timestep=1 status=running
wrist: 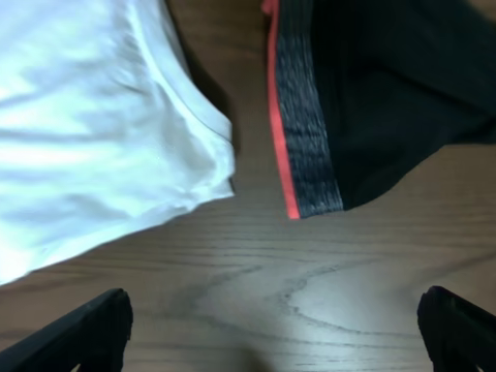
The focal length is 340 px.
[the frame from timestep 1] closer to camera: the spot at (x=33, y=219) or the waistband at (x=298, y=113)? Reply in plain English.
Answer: The closer one is the spot at (x=33, y=219).
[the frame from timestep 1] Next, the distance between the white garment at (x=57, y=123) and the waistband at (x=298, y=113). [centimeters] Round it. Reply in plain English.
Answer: Best guess: 17 cm.
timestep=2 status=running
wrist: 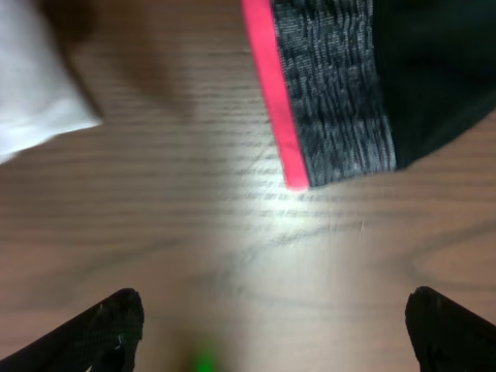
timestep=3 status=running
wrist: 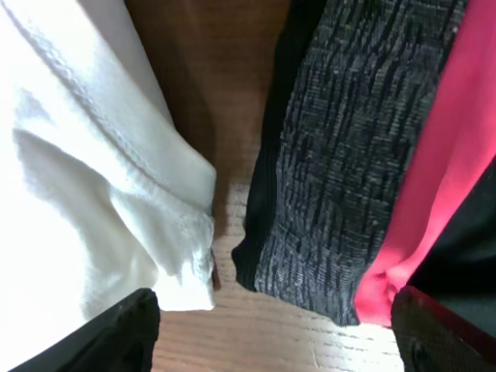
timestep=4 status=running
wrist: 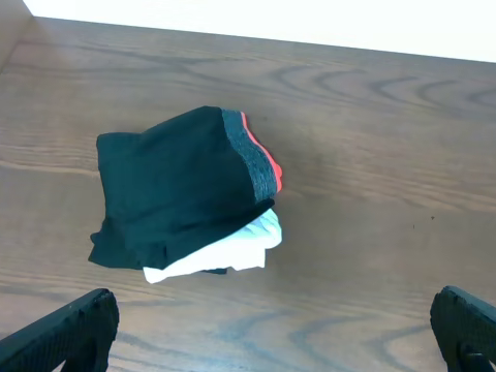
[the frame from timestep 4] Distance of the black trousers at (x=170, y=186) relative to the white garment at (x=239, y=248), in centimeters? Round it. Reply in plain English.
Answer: I'd say 13 cm.
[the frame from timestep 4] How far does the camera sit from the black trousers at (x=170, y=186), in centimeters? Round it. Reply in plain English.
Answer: Maybe 45 cm.
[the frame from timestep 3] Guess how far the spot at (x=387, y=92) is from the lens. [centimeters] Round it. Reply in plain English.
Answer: Around 8 cm.
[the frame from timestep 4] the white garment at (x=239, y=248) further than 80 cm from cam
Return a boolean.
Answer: False
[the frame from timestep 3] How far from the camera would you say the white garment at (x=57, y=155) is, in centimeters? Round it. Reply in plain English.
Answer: It's 8 cm away.
